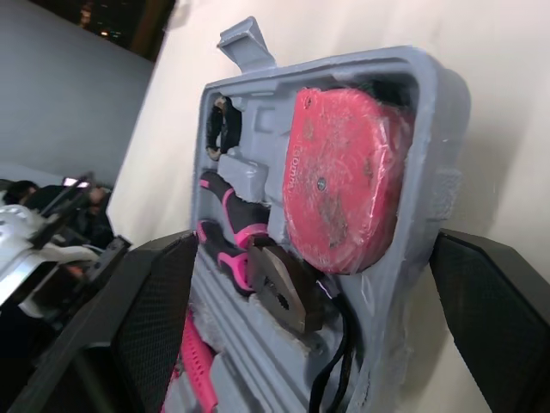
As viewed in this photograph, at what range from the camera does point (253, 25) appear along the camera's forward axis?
14.4 cm

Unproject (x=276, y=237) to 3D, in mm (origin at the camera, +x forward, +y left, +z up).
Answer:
(144, 1, -14)

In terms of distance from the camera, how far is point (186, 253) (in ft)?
0.301

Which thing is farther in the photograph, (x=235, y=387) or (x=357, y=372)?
(x=235, y=387)

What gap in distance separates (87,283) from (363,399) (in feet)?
0.707

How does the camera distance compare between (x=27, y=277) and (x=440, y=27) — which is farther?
(x=27, y=277)

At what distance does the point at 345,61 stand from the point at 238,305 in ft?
0.415

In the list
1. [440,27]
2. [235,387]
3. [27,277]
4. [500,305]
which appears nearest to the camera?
[500,305]

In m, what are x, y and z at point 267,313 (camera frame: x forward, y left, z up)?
(0.140, 0.004, -0.045)

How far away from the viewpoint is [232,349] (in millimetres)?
172

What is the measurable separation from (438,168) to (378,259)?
0.094 feet

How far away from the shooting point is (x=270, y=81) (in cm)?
14.1

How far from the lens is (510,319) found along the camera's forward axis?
63 mm

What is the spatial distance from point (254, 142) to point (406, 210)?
0.111m

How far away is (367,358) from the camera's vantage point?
0.096 metres

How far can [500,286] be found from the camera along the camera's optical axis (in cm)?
6.5

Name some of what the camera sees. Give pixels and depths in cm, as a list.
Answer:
- red tape measure (343, 172): 9.6 cm

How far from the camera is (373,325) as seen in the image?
9.4cm
